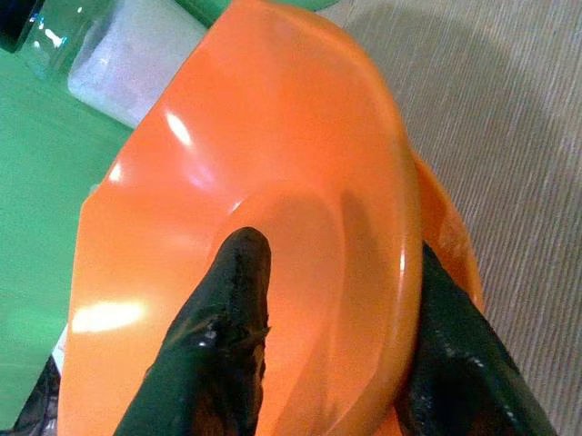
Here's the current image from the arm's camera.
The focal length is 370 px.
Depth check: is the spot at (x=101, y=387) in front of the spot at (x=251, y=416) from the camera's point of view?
No
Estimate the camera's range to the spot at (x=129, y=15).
262 mm
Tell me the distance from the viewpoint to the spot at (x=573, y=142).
120 mm
